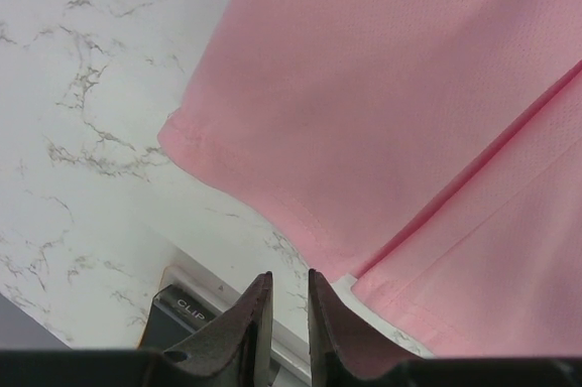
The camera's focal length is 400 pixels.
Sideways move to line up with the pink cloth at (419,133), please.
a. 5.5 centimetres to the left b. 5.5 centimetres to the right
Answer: b.
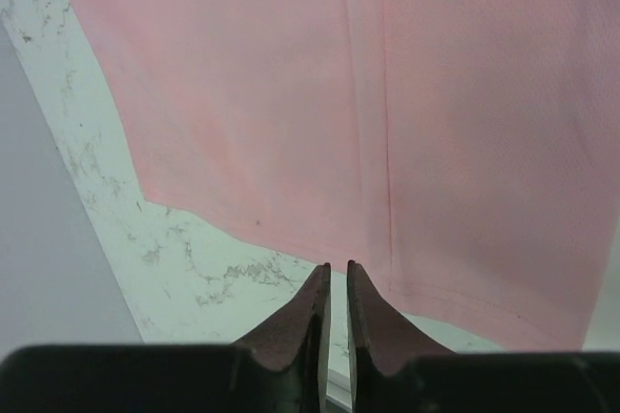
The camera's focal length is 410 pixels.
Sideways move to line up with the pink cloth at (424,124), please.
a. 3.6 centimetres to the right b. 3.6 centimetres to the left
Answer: a.
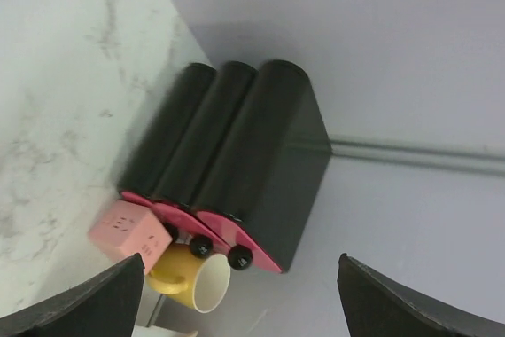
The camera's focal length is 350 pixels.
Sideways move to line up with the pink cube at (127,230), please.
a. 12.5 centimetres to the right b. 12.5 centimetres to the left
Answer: b.
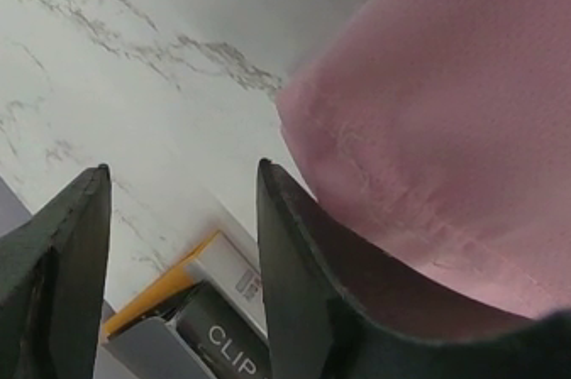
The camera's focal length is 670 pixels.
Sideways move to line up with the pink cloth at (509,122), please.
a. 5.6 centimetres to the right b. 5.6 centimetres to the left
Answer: a.
